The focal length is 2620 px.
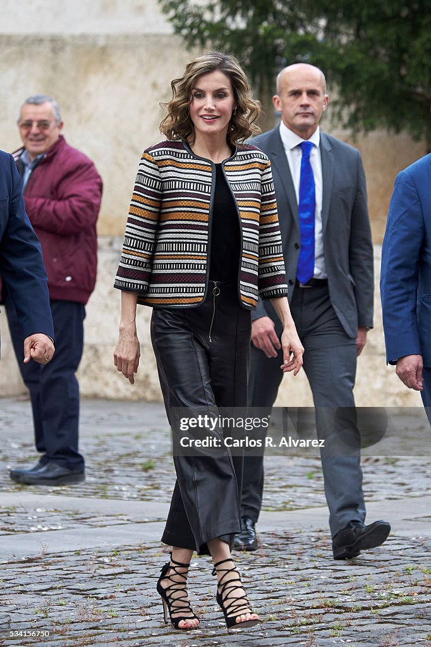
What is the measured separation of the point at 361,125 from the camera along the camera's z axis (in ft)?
86.4

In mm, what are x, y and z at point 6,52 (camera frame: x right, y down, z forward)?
(-2595, -3372, 32562)

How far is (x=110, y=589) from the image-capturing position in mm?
10047

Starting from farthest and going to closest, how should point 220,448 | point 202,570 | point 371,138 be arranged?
1. point 371,138
2. point 202,570
3. point 220,448

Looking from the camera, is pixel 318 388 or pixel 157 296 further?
pixel 318 388

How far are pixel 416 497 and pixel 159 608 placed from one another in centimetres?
611

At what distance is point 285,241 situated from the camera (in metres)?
12.3

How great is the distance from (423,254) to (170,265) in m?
0.97

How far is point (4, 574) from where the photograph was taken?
10.6m

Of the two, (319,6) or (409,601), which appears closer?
(409,601)

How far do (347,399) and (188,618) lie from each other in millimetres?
3435

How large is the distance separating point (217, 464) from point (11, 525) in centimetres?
430

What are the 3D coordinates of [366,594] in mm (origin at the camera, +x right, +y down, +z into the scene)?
(571, 1025, 9922)

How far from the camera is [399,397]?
78.3 ft

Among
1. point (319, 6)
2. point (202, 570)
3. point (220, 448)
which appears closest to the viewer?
point (220, 448)

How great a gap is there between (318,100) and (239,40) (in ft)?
43.5

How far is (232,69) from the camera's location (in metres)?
9.54

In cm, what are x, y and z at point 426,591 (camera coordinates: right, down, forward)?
(80, 102, 998)

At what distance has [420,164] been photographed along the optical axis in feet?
31.0

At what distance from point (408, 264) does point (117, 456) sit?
32.7 feet

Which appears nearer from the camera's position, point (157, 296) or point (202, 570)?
point (157, 296)

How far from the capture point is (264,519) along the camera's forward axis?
541 inches

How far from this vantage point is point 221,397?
934cm
